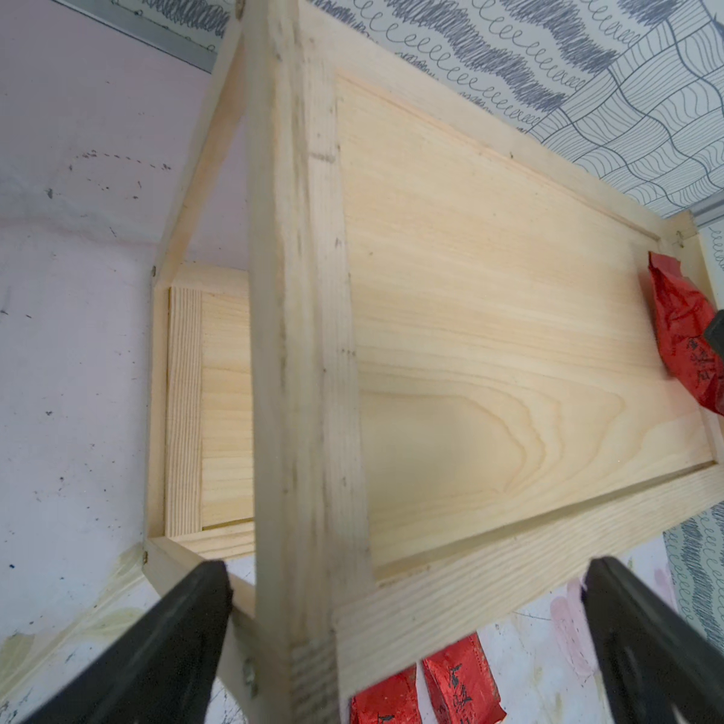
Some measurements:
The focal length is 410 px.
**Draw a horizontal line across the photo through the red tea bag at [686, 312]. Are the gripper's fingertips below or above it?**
below

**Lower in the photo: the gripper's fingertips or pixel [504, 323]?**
the gripper's fingertips

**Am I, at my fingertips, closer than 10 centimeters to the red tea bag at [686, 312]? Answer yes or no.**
no

